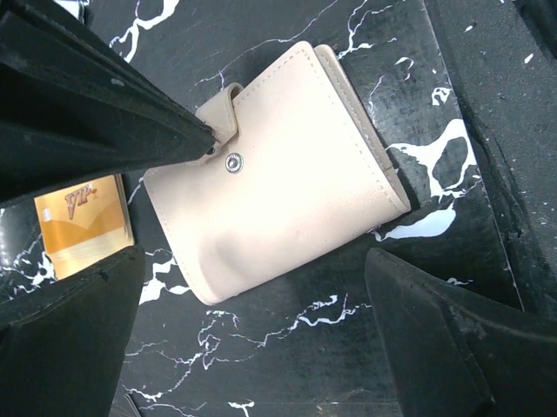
Query: Does the wallet lie left or right of the jaws?
Result: Right.
Query: Give the along-axis distance from the fingertip plane to the wallet. Report lengths in cm. A rough figure will do. Write numbers in words.
Result: Two centimetres.
